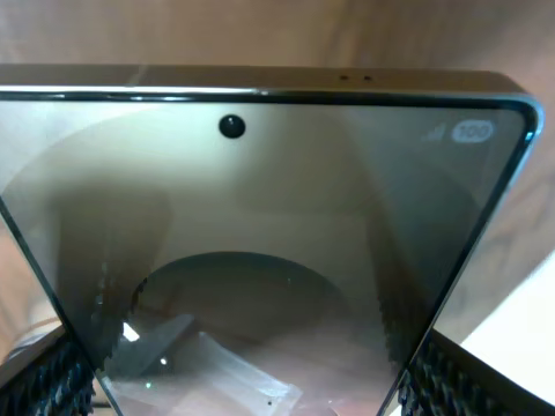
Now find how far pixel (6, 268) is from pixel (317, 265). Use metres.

0.306

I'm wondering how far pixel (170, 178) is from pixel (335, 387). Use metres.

0.073

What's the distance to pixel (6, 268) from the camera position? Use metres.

0.281

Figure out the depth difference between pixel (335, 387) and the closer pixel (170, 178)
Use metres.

0.040

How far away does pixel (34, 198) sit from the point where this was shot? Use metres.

0.061

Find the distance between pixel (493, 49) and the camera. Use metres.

0.243

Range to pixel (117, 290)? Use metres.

0.076

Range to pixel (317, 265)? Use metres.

0.073

